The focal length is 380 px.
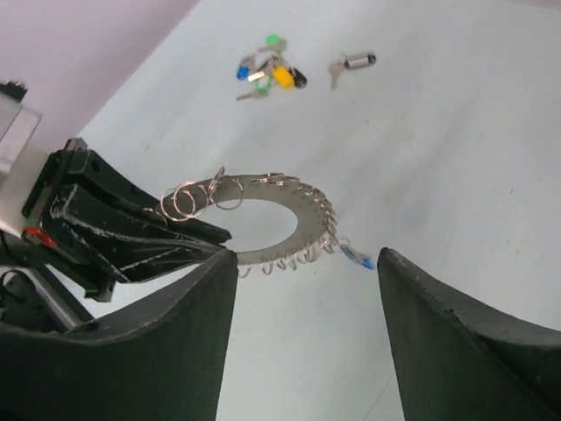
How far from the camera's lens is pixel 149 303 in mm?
92

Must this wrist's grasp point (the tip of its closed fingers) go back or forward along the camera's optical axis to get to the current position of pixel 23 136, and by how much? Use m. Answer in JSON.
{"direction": "forward", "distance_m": 0.053}

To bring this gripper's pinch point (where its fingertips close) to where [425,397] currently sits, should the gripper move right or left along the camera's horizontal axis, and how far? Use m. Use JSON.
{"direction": "right", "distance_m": 0.024}

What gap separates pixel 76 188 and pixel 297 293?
0.277 meters

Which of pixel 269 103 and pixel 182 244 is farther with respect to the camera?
pixel 269 103

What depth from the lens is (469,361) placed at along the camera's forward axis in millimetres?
64

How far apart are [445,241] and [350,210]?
11.9cm

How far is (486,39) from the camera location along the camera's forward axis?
506mm

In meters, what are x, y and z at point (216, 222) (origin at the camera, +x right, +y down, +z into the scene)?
(-0.087, 0.016, 0.531)

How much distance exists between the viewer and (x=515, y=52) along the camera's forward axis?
1.582 ft

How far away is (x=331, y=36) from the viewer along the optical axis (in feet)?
2.008

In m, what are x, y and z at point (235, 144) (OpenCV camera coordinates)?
(-0.068, -0.100, 0.581)

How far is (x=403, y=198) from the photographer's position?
45.0 centimetres

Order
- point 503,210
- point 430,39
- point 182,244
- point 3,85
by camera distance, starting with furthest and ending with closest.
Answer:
point 430,39 → point 503,210 → point 182,244 → point 3,85

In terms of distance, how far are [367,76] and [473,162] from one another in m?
0.208

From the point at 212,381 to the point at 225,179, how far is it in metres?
0.150

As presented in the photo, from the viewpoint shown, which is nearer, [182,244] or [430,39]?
[182,244]

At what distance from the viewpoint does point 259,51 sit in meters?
0.652

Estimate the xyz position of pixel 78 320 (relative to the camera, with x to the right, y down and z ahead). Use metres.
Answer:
(-0.279, 0.153, 0.541)

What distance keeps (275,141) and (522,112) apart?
1.075 feet

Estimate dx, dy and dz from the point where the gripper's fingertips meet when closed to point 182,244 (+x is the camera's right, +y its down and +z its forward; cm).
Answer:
(-8.2, 0.7, 13.2)

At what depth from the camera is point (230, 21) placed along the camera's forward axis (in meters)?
0.718

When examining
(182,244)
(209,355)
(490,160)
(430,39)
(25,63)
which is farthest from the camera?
(25,63)

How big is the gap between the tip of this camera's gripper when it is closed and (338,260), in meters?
0.305

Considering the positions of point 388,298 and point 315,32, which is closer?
point 388,298

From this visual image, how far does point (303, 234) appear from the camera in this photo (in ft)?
0.974

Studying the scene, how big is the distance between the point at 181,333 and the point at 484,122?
0.484m
